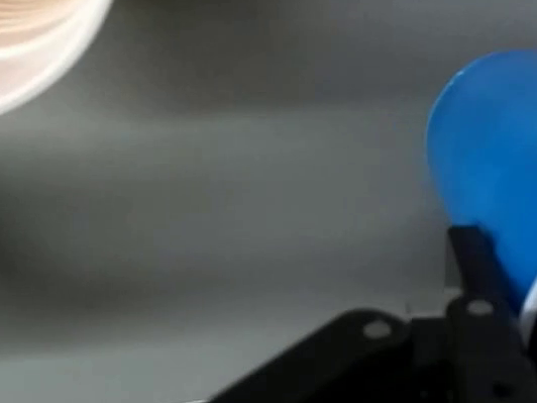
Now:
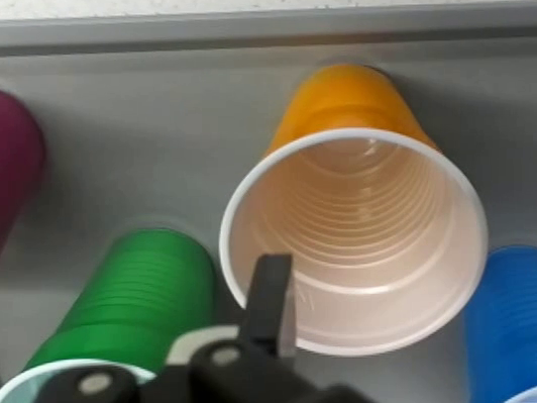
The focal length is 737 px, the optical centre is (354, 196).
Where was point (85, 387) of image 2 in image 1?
on the gripper
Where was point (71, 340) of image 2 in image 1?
out of view
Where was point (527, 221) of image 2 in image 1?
[381, 15]
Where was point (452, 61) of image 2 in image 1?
out of view
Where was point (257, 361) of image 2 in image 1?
on the gripper
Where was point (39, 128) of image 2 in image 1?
out of view
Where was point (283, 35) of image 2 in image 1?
out of view
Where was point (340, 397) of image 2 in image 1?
on the gripper
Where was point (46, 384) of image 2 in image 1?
on the gripper
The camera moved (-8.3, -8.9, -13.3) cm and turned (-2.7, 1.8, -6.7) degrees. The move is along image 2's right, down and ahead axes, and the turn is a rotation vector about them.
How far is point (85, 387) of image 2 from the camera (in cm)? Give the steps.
Same point in image 1: it moves with the camera, so can't triangulate
Depth: about 10.6 cm
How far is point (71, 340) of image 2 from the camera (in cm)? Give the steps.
Same point in image 1: out of view, so can't triangulate
Depth: about 29.7 cm
